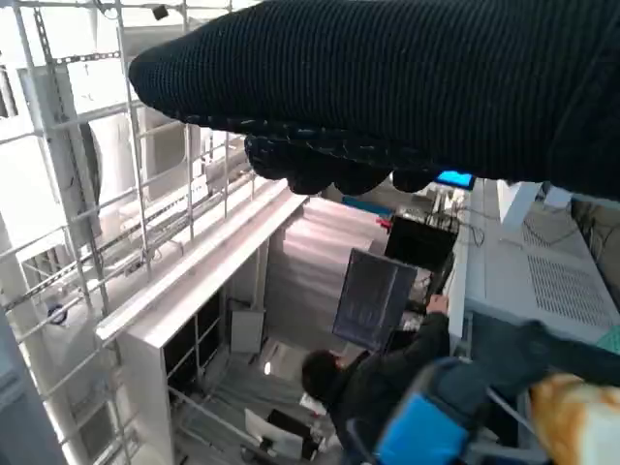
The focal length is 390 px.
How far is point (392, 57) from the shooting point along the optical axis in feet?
0.204

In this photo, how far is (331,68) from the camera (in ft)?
0.215

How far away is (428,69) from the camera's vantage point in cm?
6.1

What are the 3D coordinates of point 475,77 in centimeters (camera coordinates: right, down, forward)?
(2.5, -2.3, 5.9)

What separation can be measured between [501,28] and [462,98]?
11 millimetres

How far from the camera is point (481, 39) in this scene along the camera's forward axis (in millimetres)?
57

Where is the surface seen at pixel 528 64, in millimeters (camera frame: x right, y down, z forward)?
(31, -24, 55)

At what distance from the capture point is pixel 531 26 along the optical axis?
2.16 inches

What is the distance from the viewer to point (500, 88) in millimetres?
57

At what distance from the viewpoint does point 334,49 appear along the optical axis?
2.55 inches

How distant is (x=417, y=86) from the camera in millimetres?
62
